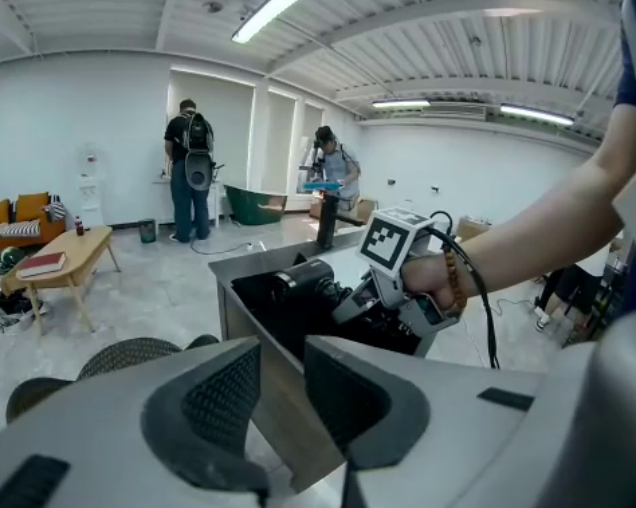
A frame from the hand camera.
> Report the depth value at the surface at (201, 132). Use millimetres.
About 1867 mm.
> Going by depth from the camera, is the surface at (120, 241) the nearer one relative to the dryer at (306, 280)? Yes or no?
No
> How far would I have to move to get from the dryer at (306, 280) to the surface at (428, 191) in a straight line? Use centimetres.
Around 522.7 cm.
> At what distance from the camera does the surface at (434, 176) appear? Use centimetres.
Estimated at 439.1 cm.
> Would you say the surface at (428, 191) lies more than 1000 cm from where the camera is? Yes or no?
No
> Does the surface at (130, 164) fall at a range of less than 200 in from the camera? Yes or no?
Yes
